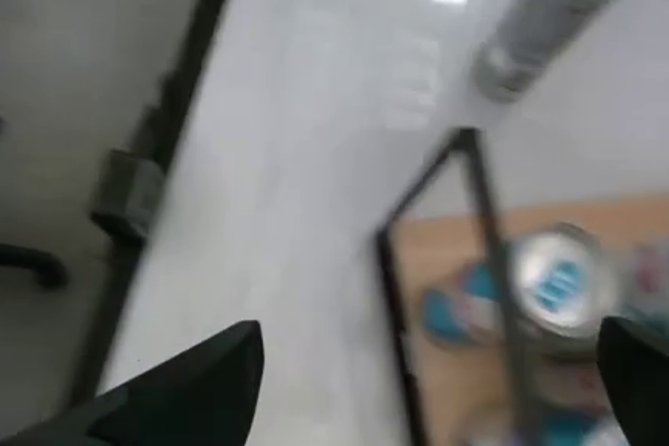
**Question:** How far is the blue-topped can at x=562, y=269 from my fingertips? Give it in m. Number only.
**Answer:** 0.14

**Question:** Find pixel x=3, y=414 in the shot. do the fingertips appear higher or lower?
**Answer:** higher

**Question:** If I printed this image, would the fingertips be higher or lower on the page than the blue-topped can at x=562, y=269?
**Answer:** lower

